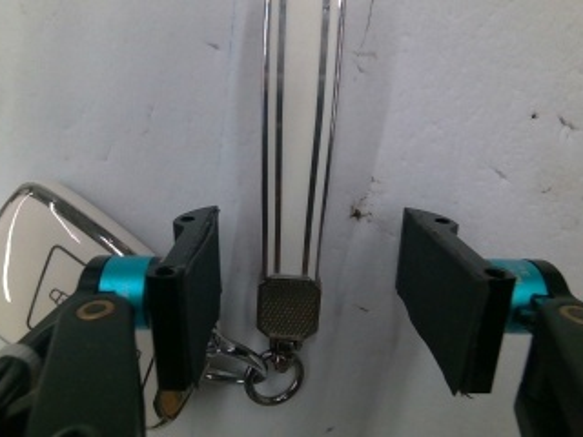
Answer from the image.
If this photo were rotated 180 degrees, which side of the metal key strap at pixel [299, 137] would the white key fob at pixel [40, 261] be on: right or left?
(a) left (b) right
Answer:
b
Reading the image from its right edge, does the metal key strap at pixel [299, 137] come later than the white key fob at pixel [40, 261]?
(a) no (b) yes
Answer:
a
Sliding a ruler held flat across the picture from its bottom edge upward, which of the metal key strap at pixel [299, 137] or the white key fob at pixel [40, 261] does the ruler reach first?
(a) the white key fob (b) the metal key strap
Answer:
a
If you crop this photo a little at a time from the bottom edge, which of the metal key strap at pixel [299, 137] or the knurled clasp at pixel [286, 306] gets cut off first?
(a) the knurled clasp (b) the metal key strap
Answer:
a
